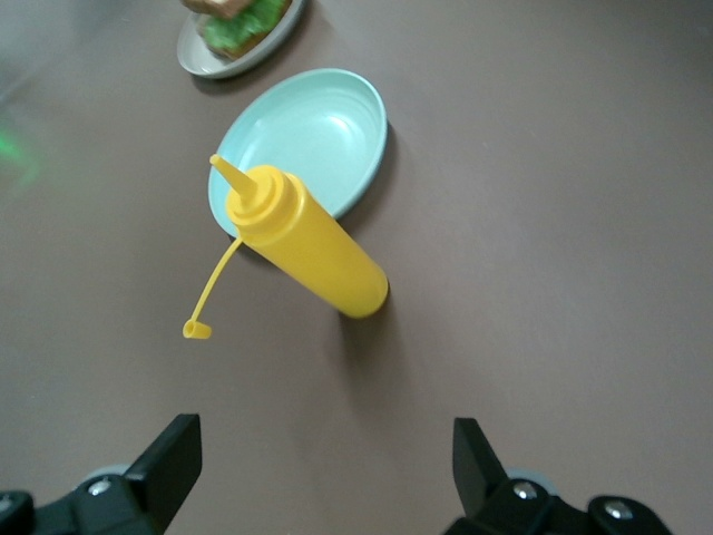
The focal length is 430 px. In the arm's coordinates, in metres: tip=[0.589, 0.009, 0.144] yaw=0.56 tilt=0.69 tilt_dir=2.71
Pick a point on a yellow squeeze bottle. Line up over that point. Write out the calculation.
Yellow squeeze bottle: at (281, 222)
Spot straight below the gripper: (432, 445)
Gap right in the image ≈ -0.034 m
Gap up in the image ≈ 0.104 m
Image right, in the arm's axes = (cos(yaw), sin(yaw)) = (cos(0.56), sin(0.56)) = (0.847, 0.531)
Image up, in the arm's axes = (-sin(yaw), cos(yaw)) = (-0.531, 0.847)
Move = gap right × image right + gap up × image up = -0.034 × (0.847, 0.531) + 0.104 × (-0.531, 0.847) = (-0.084, 0.070) m
Goal = tip + move = (0.589, 0.009) + (-0.084, 0.070) = (0.505, 0.079) m
Length of the move = √((-0.084)² + 0.070²) = 0.109 m
Lined up already (within 0.02 m)? 0.109 ≥ 0.02, so no
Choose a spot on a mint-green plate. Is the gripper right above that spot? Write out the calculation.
Mint-green plate: at (315, 125)
Spot straight below the gripper: (432, 445)
Gap right in the image ≈ -0.093 m
Gap up in the image ≈ 0.310 m
Image right, in the arm's axes = (cos(yaw), sin(yaw)) = (cos(0.56), sin(0.56)) = (0.847, 0.531)
Image up, in the arm's axes = (-sin(yaw), cos(yaw)) = (-0.531, 0.847)
Move = gap right × image right + gap up × image up = -0.093 × (0.847, 0.531) + 0.310 × (-0.531, 0.847) = (-0.243, 0.213) m
Goal = tip + move = (0.589, 0.009) + (-0.243, 0.213) = (0.346, 0.222) m
Length of the move = √((-0.243)² + 0.213²) = 0.323 m
Lined up (within 0.02 m)? 0.323 ≥ 0.02, so no
